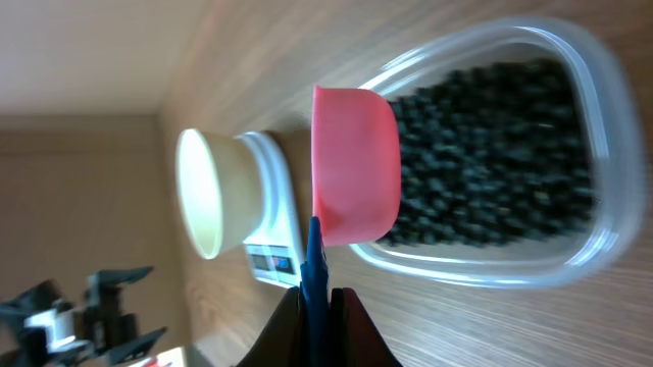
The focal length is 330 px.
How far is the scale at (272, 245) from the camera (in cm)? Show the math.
Actual size ≈ 21.5 cm
Opposite edges: (254, 132), (279, 286)
Size in the image = sqrt((279 - 254)^2 + (286 - 132)^2) = 156 px
Distance = focal length * actual size / size in the image = 330 * 21.5 / 156 = 45.5 cm
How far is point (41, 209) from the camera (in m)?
0.929
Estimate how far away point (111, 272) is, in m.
0.498
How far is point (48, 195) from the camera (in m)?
0.941
